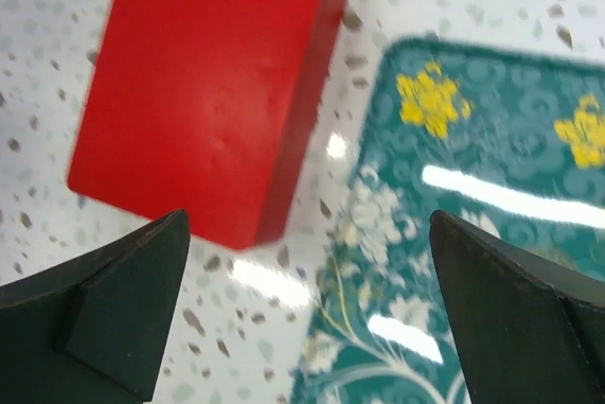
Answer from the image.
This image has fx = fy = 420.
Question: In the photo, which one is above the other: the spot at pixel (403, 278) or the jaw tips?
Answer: The jaw tips

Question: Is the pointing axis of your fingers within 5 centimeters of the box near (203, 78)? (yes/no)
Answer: No

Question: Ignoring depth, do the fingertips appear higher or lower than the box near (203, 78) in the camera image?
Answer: Lower

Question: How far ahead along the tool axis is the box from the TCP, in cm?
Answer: 19.6 centimeters

